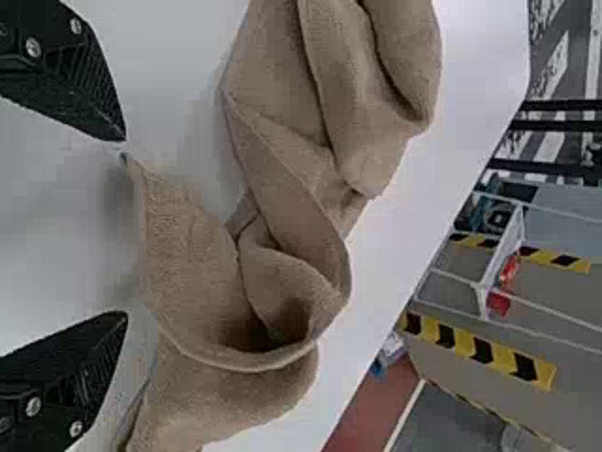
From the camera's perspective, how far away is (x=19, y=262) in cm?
21.1

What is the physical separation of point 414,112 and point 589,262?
232.6 centimetres

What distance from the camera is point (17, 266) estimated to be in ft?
0.692

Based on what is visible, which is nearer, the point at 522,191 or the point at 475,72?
the point at 475,72

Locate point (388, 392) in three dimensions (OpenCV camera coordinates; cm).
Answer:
(54.3, 104.1, 258.0)

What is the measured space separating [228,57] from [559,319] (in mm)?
2249

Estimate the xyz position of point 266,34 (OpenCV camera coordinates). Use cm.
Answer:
(-2.5, -13.7, 29.0)

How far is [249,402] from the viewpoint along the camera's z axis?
0.870 feet

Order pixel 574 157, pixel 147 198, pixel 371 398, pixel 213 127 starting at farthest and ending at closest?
1. pixel 574 157
2. pixel 371 398
3. pixel 213 127
4. pixel 147 198

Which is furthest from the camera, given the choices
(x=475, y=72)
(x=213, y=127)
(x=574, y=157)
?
(x=574, y=157)

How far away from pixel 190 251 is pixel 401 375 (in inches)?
106.18

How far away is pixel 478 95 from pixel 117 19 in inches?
21.02

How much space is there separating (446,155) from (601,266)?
2.071 meters

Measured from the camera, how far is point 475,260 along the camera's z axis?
2.405 m

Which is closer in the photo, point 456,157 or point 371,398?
point 456,157

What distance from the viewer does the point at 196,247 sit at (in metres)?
0.264

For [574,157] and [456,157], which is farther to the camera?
[574,157]

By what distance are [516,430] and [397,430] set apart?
4175mm

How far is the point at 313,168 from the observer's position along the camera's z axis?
1.039 feet

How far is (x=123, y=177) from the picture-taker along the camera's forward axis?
0.246 metres

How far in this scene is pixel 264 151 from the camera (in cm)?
27.7

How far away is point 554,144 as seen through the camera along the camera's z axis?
14.522 ft

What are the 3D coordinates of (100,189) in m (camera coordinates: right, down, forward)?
(-0.119, -0.022, 0.237)
